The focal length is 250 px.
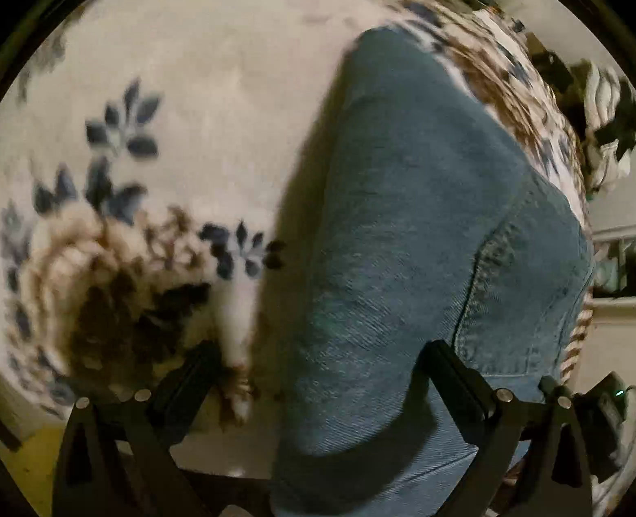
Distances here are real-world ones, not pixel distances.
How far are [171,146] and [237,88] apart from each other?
0.148 ft

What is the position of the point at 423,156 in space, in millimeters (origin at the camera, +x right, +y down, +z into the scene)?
(48, -47, 102)

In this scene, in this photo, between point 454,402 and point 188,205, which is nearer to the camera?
point 454,402

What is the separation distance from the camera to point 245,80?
0.10m

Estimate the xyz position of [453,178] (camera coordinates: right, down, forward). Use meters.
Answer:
(0.068, -0.041, 0.109)

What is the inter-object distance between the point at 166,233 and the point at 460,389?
5.60 inches

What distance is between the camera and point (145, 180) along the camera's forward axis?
9.8 centimetres

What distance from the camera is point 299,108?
0.12 metres

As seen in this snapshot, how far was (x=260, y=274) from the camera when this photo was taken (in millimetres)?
117

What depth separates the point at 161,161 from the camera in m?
0.10

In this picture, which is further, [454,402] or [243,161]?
[243,161]

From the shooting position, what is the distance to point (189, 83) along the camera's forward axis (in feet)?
0.31

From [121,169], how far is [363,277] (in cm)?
12.7

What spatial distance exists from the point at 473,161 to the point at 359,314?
0.362ft

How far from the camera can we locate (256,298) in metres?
0.12

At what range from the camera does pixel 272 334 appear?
11.7 cm

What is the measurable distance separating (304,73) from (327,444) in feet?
0.59

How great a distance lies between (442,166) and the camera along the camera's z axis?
10.6cm

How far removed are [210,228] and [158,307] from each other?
1.84 inches

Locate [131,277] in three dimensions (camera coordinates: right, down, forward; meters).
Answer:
(-0.092, 0.008, 0.099)
